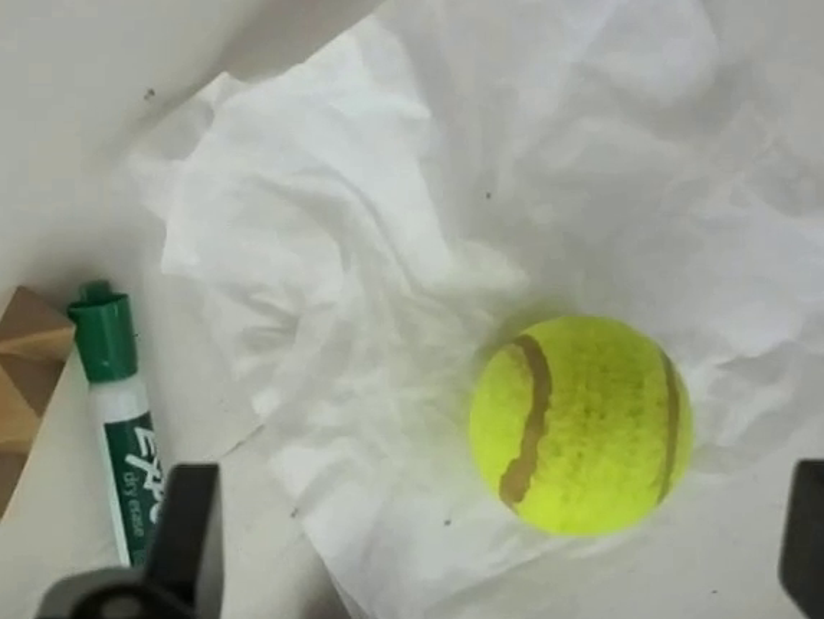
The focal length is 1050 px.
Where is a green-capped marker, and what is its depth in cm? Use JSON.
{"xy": [127, 454], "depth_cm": 30.5}
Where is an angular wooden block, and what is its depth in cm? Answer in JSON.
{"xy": [6, 409], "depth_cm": 29.5}
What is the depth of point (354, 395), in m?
0.320
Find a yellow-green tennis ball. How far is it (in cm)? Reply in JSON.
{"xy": [581, 425], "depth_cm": 27.7}
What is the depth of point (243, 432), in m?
0.325
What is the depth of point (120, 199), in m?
0.304
